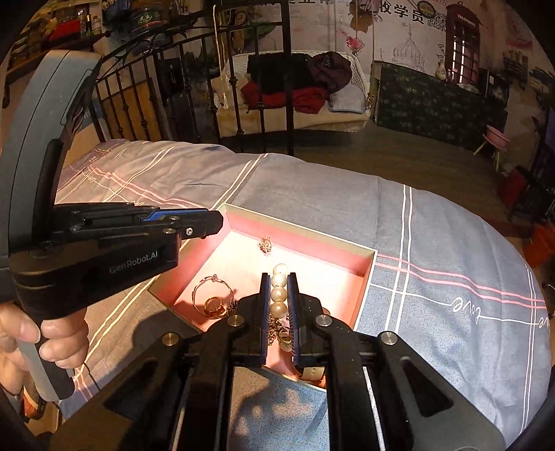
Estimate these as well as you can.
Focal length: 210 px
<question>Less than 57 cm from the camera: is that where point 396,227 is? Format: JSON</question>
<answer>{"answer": true}</answer>
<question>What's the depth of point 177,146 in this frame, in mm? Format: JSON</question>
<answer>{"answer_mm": 552}</answer>
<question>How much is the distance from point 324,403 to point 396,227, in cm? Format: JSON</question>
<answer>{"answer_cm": 26.0}</answer>
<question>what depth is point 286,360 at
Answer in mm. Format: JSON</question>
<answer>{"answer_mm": 179}</answer>
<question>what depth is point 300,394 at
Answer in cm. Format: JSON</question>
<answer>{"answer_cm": 15.1}</answer>
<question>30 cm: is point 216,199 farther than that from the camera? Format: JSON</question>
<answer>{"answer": true}</answer>
